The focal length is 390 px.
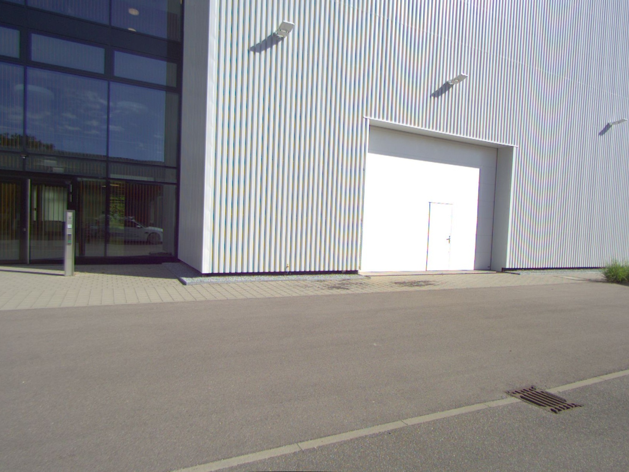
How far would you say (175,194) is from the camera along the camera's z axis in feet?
41.3

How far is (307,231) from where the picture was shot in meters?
10.5

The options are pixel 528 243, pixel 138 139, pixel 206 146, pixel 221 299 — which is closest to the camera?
pixel 221 299

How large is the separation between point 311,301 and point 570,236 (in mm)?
13968

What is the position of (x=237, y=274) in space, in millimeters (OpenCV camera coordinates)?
(-1933, 919, 9581)

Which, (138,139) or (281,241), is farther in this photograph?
(138,139)

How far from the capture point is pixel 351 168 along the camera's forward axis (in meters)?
11.1

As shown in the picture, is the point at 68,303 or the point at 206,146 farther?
the point at 206,146

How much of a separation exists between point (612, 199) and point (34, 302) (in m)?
21.3

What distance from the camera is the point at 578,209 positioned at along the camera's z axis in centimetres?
1660

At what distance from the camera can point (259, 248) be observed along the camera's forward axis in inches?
389

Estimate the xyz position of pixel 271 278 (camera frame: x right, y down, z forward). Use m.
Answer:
(-1.07, 1.00, 9.45)

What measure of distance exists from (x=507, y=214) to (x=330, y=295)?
379 inches

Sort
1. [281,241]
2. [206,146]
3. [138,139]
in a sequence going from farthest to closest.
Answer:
[138,139] → [281,241] → [206,146]

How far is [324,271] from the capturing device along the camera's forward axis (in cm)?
1094

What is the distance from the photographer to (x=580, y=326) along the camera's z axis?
6927 mm

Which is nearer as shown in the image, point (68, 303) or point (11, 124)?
point (68, 303)

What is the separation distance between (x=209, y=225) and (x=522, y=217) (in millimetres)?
11763

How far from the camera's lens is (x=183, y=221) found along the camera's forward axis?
450 inches

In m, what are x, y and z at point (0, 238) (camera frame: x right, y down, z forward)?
(-8.71, 0.07, 10.28)

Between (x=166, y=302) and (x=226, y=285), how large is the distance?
2016mm

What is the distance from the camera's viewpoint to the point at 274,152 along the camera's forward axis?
9.91 meters

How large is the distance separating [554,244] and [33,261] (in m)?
18.3
